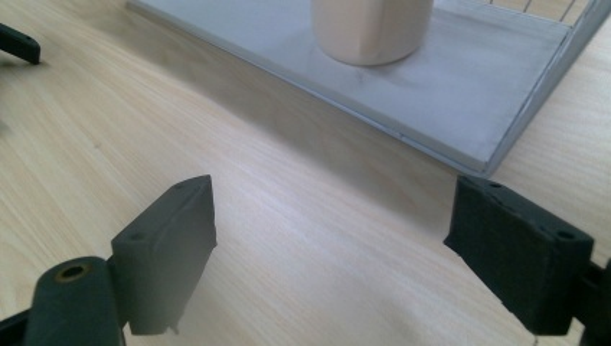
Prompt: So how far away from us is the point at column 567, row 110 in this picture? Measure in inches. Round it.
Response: 8in

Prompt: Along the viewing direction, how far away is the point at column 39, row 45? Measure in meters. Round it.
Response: 0.28m

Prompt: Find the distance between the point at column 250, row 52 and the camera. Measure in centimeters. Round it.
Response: 25cm

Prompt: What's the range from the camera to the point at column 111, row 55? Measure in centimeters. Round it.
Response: 29cm

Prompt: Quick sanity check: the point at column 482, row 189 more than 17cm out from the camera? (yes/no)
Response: no

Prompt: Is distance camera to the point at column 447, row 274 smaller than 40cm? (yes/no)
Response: yes

